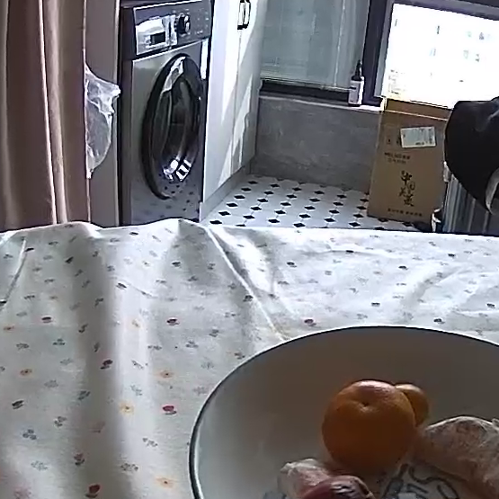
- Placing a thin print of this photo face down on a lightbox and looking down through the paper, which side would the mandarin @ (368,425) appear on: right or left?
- left
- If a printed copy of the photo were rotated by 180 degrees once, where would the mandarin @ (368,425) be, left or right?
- left
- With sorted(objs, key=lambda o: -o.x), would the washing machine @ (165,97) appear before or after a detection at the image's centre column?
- after
